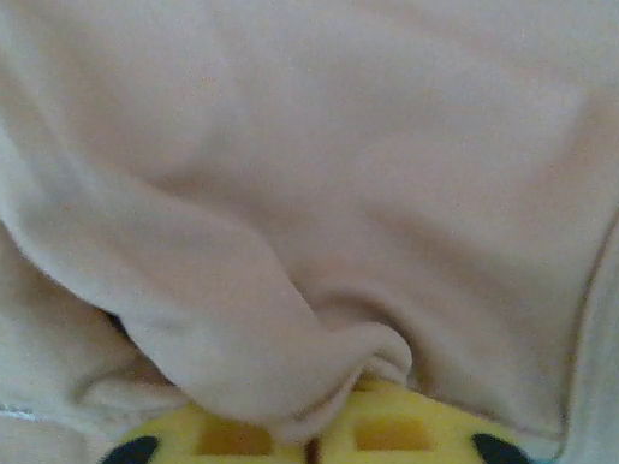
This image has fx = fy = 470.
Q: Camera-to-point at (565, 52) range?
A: about 9.4 centimetres
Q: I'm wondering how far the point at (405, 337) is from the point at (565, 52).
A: about 6.8 centimetres
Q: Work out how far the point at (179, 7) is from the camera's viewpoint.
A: about 9.5 centimetres
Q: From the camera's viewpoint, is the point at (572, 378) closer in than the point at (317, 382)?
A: no
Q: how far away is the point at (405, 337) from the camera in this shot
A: about 10.1 centimetres
